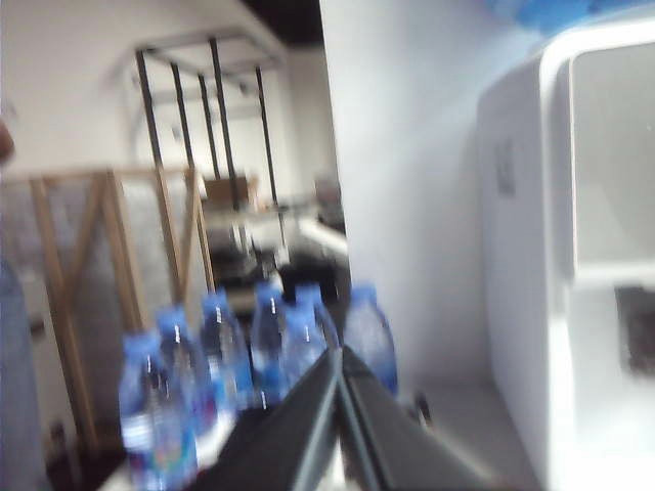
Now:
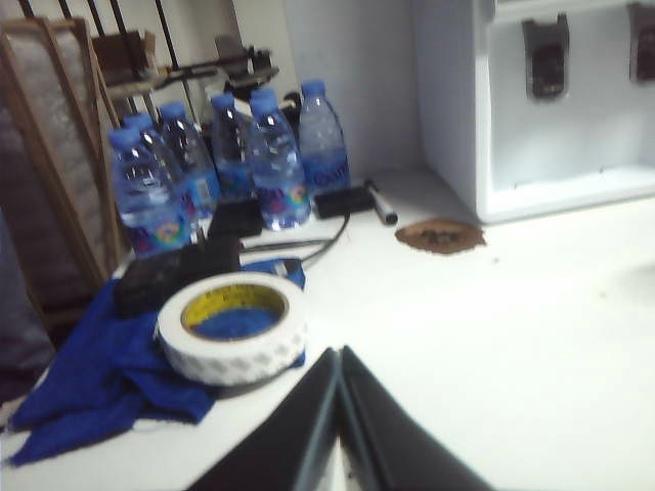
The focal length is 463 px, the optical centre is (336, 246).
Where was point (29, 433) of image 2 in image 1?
out of view
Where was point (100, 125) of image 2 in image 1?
[190, 257]
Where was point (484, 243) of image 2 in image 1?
out of view
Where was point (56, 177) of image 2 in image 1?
[137, 308]
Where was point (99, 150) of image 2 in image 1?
[184, 279]
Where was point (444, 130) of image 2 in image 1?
[513, 365]
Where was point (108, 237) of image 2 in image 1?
hidden
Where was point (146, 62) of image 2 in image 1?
[247, 198]
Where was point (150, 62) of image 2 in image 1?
[251, 198]
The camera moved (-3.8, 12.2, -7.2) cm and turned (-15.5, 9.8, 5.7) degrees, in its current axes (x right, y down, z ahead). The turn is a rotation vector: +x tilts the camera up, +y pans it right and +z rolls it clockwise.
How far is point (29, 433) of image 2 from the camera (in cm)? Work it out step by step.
Match in image 1: out of view, so can't triangulate
Estimated depth: about 36.2 cm
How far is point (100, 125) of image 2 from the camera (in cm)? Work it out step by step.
Match in image 1: (190, 257)
Lens distortion: small
Without the rotation = (190, 257) rotated by (15.5, -9.8, -5.7) degrees = (87, 146)
Parallax in y = 146 - 125 = 21 px
Pixels from centre = 146 - 246 = -100 px
Depth = (focal length * move down - pixels from centre * move ahead) / parallax = (463 * 12.2 - (-100) * (-7.2)) / 21 = (5648.6 - 720) / 21 = 4928.6 / 21 = 234.7 cm
